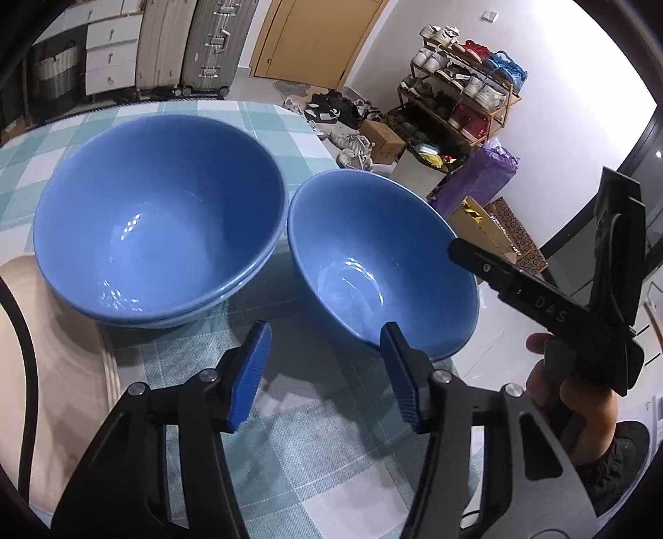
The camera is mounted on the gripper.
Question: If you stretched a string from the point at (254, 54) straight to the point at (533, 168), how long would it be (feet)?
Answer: 8.3ft

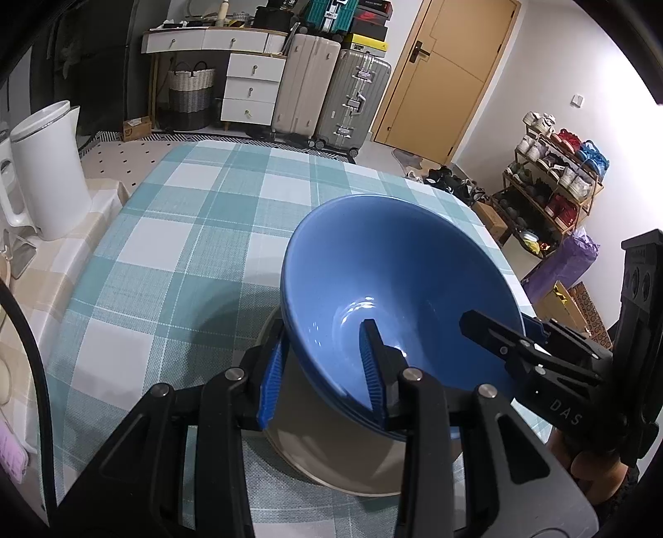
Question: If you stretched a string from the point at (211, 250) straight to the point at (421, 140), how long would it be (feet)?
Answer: 9.3ft

